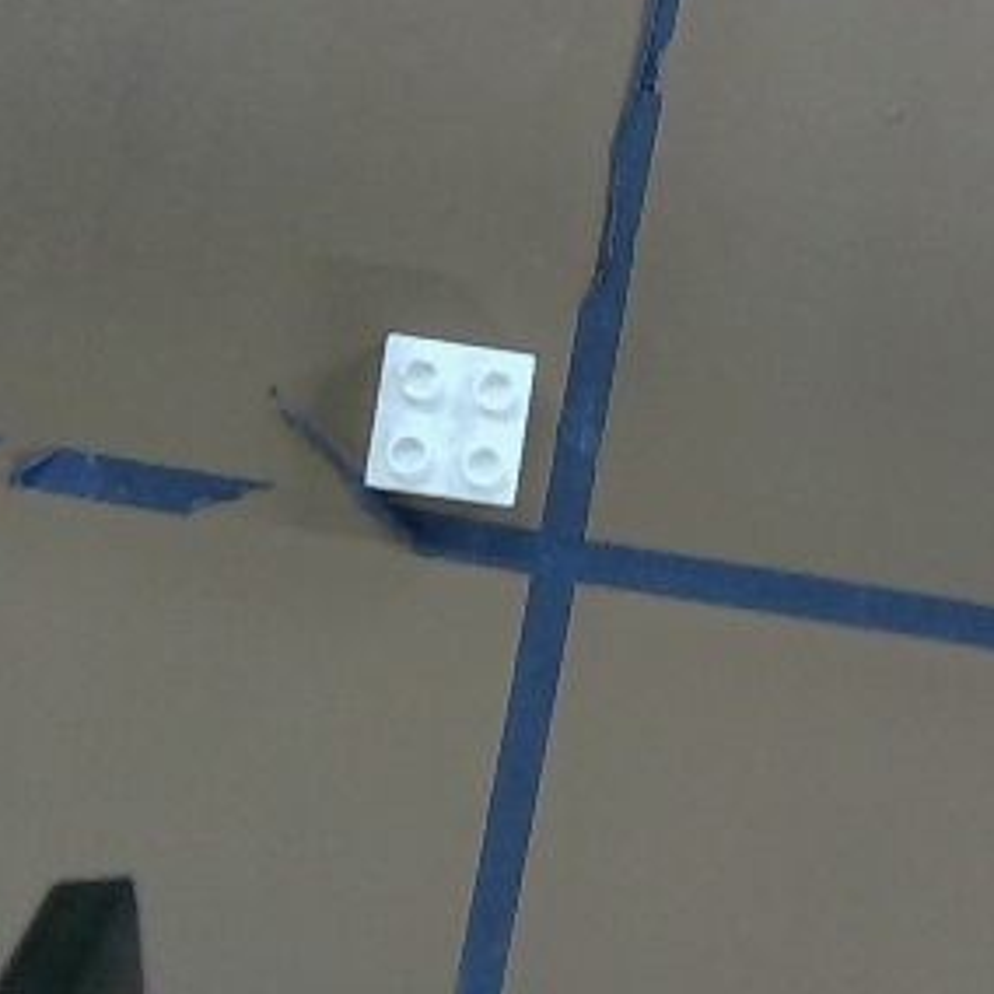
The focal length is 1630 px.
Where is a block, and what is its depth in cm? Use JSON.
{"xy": [449, 397], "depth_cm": 33.4}
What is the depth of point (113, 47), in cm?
35.4
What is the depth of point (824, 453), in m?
0.365
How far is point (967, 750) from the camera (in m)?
0.365
